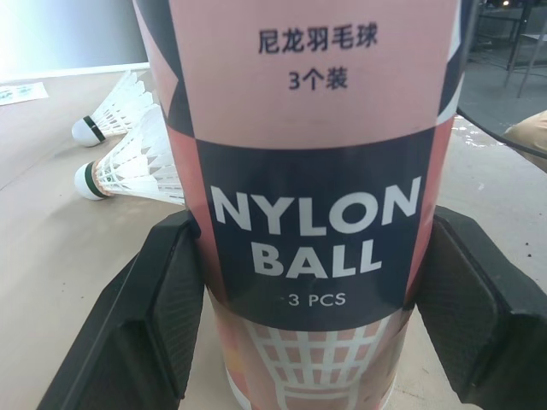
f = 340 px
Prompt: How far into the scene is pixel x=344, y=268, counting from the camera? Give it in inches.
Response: Somewhere near 2.5 inches.

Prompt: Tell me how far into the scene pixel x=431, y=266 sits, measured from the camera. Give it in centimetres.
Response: Its depth is about 7.4 centimetres.

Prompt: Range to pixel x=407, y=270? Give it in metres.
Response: It's roughly 0.069 metres from the lens.

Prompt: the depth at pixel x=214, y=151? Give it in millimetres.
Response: I'd say 58 millimetres.

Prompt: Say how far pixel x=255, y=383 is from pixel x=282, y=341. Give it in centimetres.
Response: Best guess: 2.5 centimetres.

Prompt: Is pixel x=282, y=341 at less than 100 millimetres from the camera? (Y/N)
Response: Y.

